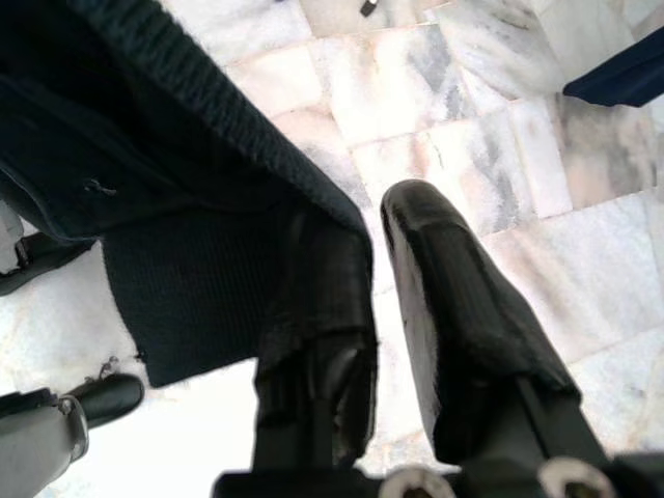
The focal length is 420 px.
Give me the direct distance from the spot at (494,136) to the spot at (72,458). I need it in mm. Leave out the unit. 977
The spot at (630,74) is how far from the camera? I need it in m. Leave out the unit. 0.987
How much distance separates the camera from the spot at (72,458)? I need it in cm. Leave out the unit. 40.8
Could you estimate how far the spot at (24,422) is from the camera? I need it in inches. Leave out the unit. 13.7
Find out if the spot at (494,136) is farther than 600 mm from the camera Yes.
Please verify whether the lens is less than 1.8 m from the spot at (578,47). Yes.
